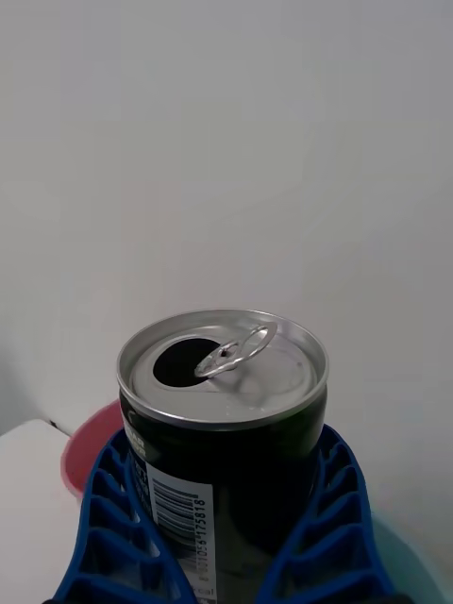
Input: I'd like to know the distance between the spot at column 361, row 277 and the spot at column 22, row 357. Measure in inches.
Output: 27 in
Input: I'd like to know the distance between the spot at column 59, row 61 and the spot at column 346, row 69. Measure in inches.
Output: 12 in
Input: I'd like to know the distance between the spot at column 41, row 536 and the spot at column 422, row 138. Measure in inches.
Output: 25 in
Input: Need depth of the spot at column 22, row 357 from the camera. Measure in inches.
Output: 28 in
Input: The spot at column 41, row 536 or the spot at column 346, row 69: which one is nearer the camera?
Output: the spot at column 346, row 69
